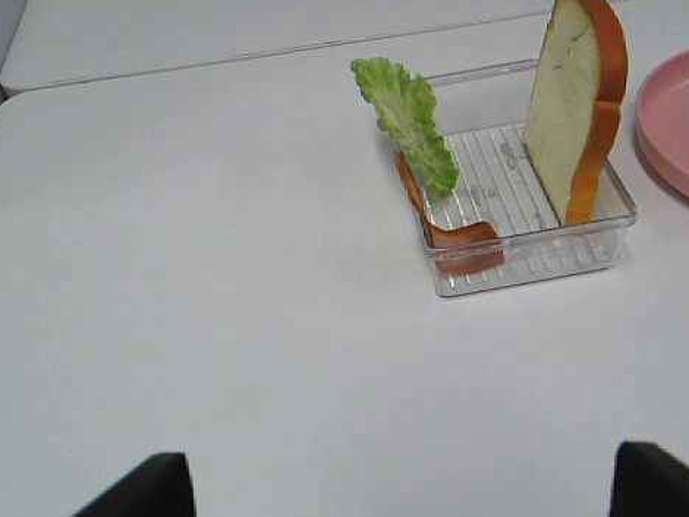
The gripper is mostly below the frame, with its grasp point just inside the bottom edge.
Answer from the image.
end effector advance needed to reach the lettuce at pixel (x=408, y=120): 447 millimetres
Hand cam up/down from the tool axis for the lettuce at pixel (x=408, y=120): up
the lettuce at pixel (x=408, y=120) lateral offset from jaws: 14 millimetres to the right
